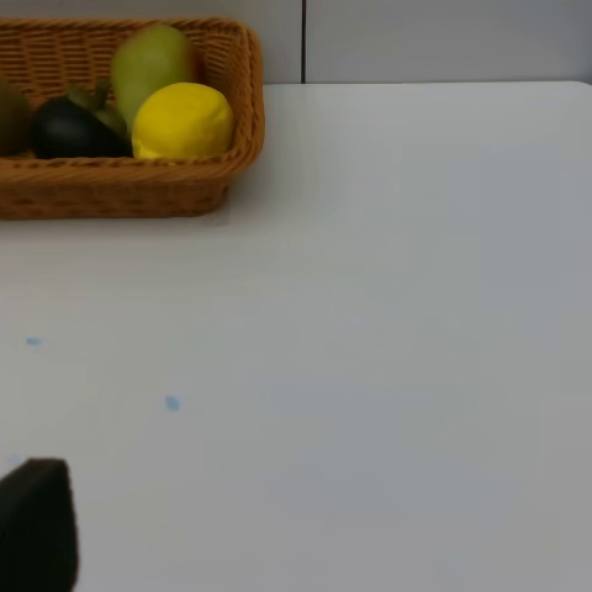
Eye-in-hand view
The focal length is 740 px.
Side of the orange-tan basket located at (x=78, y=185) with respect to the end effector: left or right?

Left

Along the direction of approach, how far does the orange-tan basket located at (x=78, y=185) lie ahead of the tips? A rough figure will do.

38 centimetres

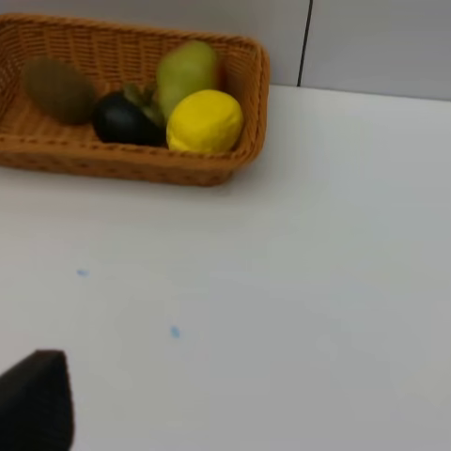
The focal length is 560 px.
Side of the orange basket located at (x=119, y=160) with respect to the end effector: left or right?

Left

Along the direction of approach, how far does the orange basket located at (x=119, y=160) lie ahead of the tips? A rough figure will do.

38 centimetres

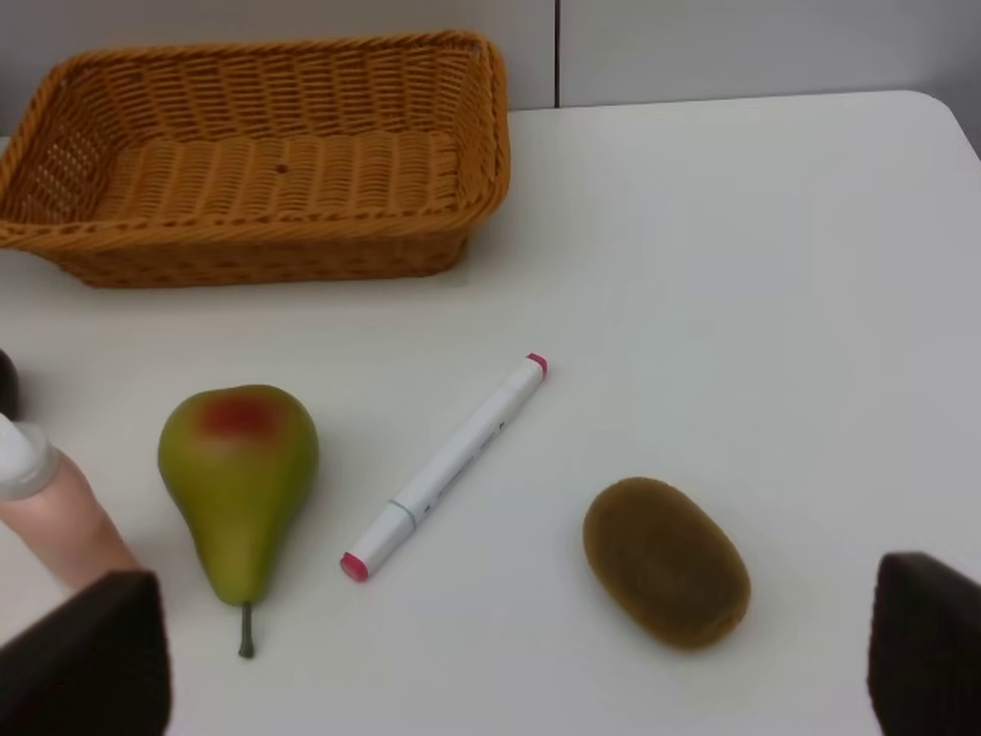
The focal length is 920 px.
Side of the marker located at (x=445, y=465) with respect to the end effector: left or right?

Left

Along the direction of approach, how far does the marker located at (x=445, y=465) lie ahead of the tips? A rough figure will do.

30 centimetres

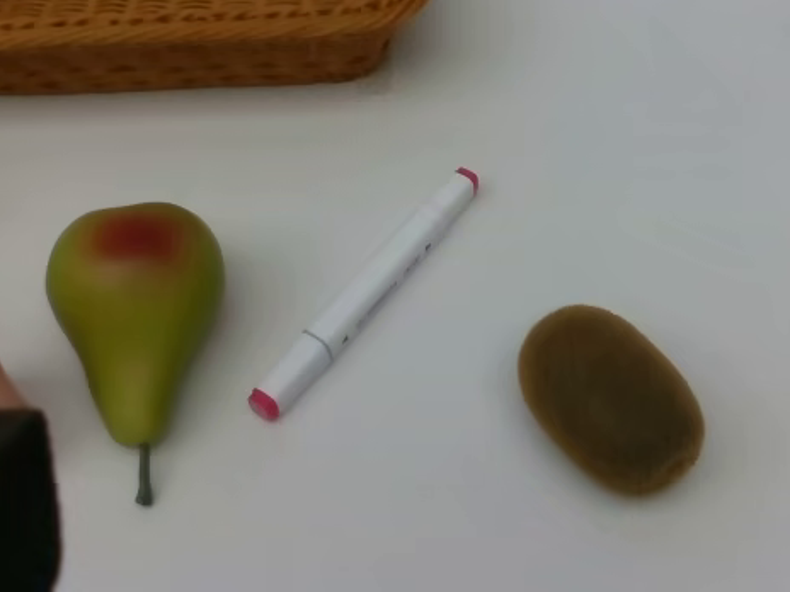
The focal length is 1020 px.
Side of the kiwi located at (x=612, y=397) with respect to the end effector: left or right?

Right

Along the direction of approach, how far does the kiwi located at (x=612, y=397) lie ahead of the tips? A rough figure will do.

22 centimetres

